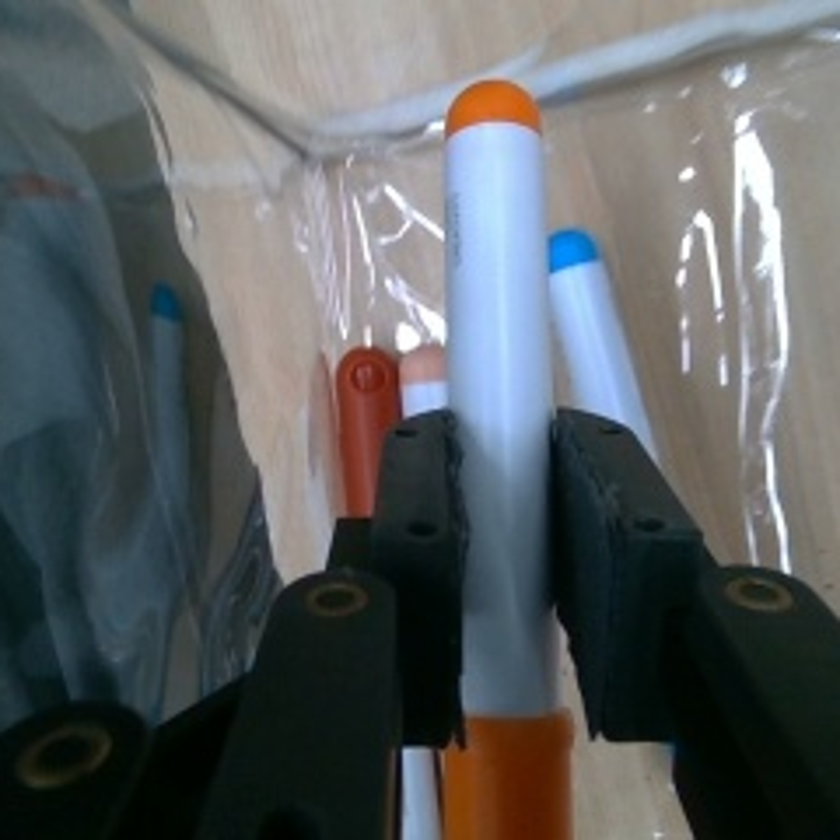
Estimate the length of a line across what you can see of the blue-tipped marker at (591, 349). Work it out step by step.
Physical size ≈ 1.4 cm
Opposite edges: (565, 357), (623, 341)
Size in pixels = √((623 − 565)² + (357 − 341)²) = 60 px
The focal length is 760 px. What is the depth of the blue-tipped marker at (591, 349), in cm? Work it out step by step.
Depth = focal length × physical size ÷ size in pixels = 760 × 1.4 ÷ 60 = 17.7 cm
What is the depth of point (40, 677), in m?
0.23
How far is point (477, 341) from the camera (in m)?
0.12
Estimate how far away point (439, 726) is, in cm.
8.1
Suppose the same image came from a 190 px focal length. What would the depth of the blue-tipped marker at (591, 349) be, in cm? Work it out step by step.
Depth = focal length × physical size ÷ size in pixels = 190 × 1.4 ÷ 60 = 4.4 cm
